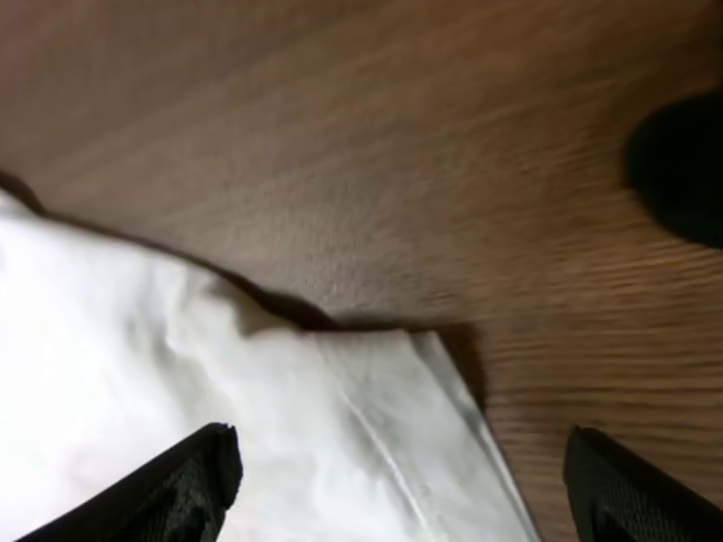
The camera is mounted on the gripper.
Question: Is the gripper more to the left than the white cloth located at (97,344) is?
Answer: No

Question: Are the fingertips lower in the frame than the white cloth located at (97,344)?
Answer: Yes.

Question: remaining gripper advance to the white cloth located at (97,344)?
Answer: Estimated 10.0 cm.

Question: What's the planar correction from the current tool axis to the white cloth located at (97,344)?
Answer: Go 12.9 cm to the left and 4.2 cm down.

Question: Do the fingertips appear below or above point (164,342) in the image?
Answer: The fingertips appear below point (164,342) in the image.

